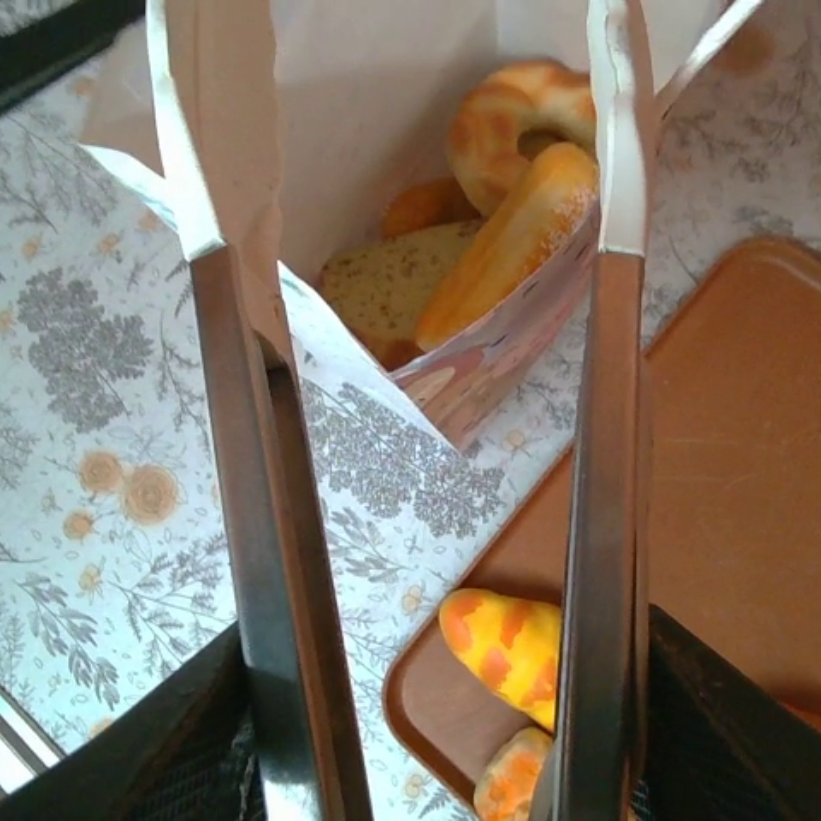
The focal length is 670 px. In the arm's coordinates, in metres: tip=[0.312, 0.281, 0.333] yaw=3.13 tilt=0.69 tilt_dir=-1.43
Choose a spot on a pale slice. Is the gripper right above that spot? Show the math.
Pale slice: pixel (385, 291)
Spot straight below the gripper: (511, 576)
Error right in the image ~ -0.057 m
Error up in the image ~ 0.145 m
Image right, in the arm's axes = (cos(yaw), sin(yaw)) = (cos(3.13), sin(3.13)) = (-1.000, 0.012)
Image up, in the arm's axes = (-sin(yaw), cos(yaw)) = (-0.012, -1.000)
Move = error right * image right + error up * image up = -0.057 * (-1.000, 0.012) + 0.145 * (-0.012, -1.000) = (0.055, -0.146) m
New position = tip + move = (0.312, 0.281) + (0.055, -0.146) = (0.367, 0.135) m
Distance to move = sqrt(0.055**2 + (-0.146)**2) = 0.156 m
Lined up (within 0.02 m)? 0.156 >= 0.02, so no
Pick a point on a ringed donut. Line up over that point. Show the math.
Ringed donut: pixel (510, 112)
Spot straight below the gripper: (511, 576)
Error right in the image ~ 0.011 m
Error up in the image ~ 0.239 m
Image right, in the arm's axes = (cos(yaw), sin(yaw)) = (cos(3.13), sin(3.13)) = (-1.000, 0.012)
Image up, in the arm's axes = (-sin(yaw), cos(yaw)) = (-0.012, -1.000)
Move = error right * image right + error up * image up = 0.011 * (-1.000, 0.012) + 0.239 * (-0.012, -1.000) = (-0.014, -0.239) m
New position = tip + move = (0.312, 0.281) + (-0.014, -0.239) = (0.298, 0.042) m
Distance to move = sqrt((-0.014)**2 + (-0.239)**2) = 0.239 m
Lined up to begin with (within 0.02 m)? 0.239 >= 0.02, so no
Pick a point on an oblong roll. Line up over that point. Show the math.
Oblong roll: pixel (510, 240)
Spot straight below the gripper: (511, 576)
Error right in the image ~ 0.009 m
Error up in the image ~ 0.140 m
Image right, in the arm's axes = (cos(yaw), sin(yaw)) = (cos(3.13), sin(3.13)) = (-1.000, 0.012)
Image up, in the arm's axes = (-sin(yaw), cos(yaw)) = (-0.012, -1.000)
Move = error right * image right + error up * image up = 0.009 * (-1.000, 0.012) + 0.140 * (-0.012, -1.000) = (-0.011, -0.140) m
New position = tip + move = (0.312, 0.281) + (-0.011, -0.140) = (0.301, 0.141) m
Distance to move = sqrt((-0.011)**2 + (-0.140)**2) = 0.140 m
Lined up to begin with (within 0.02 m)? 0.140 >= 0.02, so no
